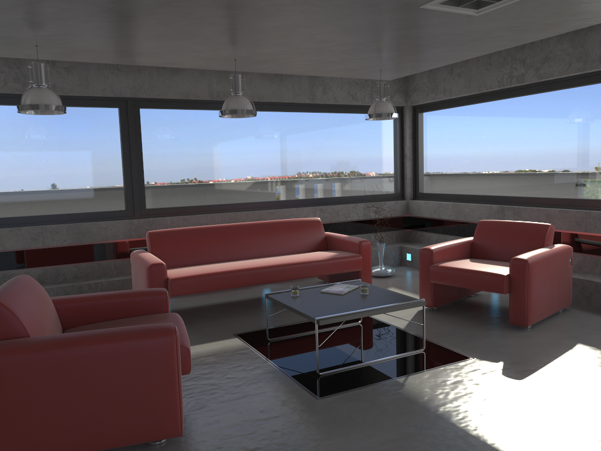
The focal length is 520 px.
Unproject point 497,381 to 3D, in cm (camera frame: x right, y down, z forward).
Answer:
(138, 109, 363)

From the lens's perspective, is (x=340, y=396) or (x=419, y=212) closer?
(x=340, y=396)

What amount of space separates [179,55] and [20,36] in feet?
4.49

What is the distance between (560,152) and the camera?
6.12 metres

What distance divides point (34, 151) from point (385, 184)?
16.4ft

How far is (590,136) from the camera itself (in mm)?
5777

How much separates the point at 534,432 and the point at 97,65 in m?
5.76

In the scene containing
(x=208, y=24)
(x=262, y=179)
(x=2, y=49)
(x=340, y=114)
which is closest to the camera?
(x=208, y=24)

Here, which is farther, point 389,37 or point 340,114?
point 340,114

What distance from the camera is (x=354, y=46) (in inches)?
191

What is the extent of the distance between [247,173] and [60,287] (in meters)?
2.79

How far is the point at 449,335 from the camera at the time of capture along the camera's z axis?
4.65 m

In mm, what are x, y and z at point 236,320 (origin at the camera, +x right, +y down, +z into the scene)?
(-660, 973, 5345)

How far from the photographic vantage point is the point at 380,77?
21.7 ft

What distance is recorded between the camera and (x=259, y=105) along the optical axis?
23.6 feet

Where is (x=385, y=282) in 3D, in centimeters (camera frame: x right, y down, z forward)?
(113, 75, 688)

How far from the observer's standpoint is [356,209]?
7951mm

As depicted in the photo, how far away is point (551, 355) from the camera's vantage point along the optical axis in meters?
4.09

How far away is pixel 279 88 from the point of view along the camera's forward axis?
23.7 feet

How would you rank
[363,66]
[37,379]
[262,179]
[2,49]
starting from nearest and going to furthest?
1. [37,379]
2. [2,49]
3. [363,66]
4. [262,179]

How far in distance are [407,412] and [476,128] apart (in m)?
5.04

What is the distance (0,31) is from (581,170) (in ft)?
19.3

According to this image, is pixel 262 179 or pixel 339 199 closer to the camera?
pixel 262 179
